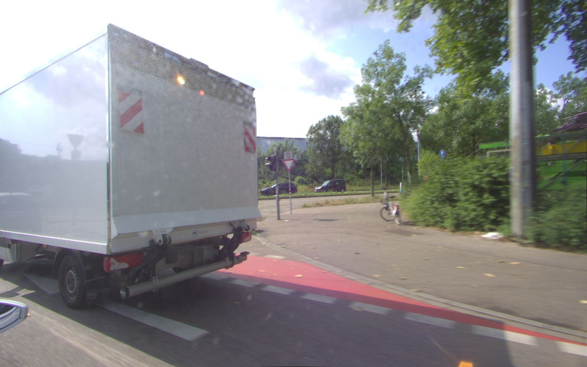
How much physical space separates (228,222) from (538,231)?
20.4 ft

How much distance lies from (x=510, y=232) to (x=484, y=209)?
1.56 meters

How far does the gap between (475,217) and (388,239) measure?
2310mm

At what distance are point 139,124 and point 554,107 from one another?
33.3 m

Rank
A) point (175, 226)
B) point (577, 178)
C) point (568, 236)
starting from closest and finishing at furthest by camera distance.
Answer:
point (175, 226) → point (568, 236) → point (577, 178)

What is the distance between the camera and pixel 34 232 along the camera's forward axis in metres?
4.06

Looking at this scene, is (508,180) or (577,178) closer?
(508,180)

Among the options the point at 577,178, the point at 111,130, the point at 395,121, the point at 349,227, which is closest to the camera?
the point at 111,130

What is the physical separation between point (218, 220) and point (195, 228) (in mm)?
412

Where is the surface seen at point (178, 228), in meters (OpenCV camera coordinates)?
(-1.61, 0.52, 4.16)

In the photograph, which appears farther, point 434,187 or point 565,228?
point 434,187

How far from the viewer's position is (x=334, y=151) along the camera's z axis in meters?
51.9

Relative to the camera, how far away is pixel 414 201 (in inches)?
392

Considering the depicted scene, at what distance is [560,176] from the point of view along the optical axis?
12.8 m

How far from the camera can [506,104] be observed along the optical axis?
6703 mm

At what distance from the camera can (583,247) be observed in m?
5.60

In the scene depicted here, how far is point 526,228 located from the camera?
6.32 metres

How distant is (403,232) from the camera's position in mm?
8808

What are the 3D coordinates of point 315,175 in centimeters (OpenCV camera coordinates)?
(430, -254, 5868)

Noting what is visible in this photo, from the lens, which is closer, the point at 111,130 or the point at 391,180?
the point at 111,130

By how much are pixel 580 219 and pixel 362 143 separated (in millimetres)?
9818

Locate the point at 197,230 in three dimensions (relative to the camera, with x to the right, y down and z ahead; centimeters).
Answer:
(-142, 58, 443)

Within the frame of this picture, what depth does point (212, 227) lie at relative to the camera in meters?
4.69
